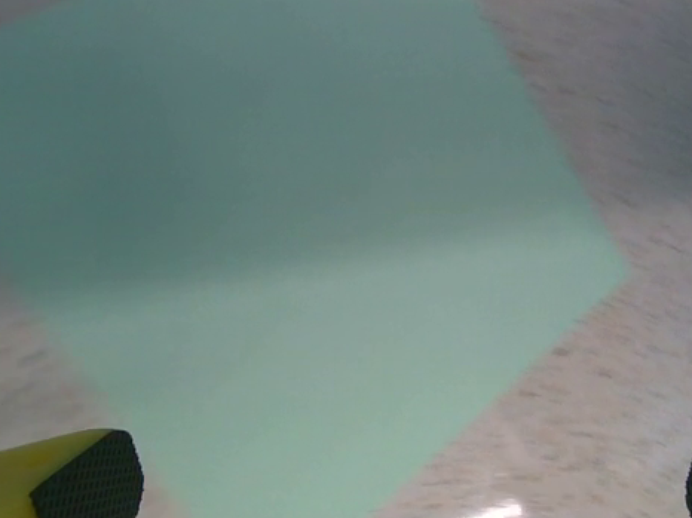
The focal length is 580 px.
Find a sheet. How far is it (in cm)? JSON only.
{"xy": [273, 235], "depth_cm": 19.2}
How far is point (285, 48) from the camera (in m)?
0.20
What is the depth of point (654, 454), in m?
0.25
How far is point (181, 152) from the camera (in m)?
0.18
